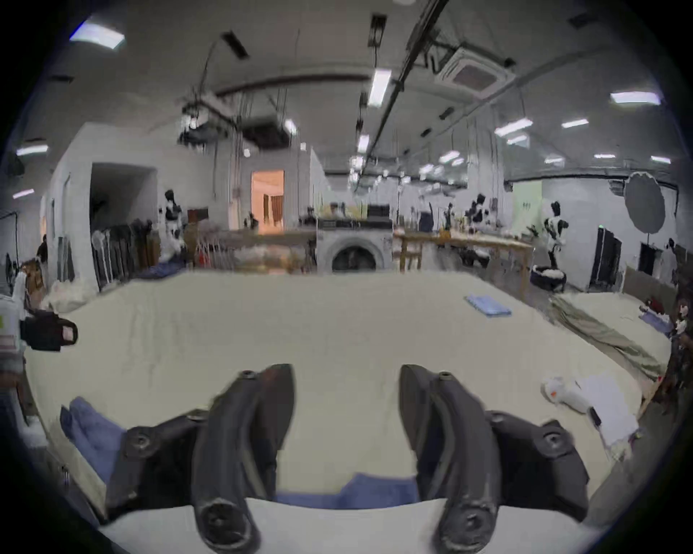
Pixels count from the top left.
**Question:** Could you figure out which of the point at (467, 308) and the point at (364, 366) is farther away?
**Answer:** point at (467, 308)

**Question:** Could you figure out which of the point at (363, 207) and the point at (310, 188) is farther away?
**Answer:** point at (363, 207)

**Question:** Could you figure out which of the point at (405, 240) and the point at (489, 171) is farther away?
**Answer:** point at (489, 171)

